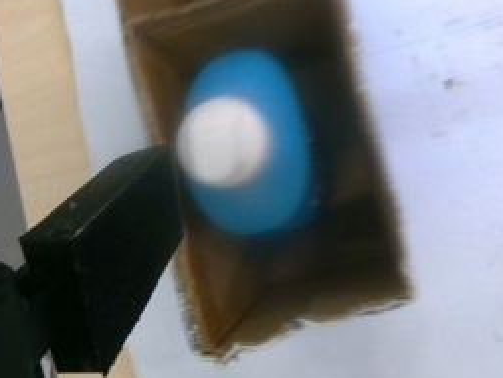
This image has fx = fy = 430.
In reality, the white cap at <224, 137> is 3 cm wide.
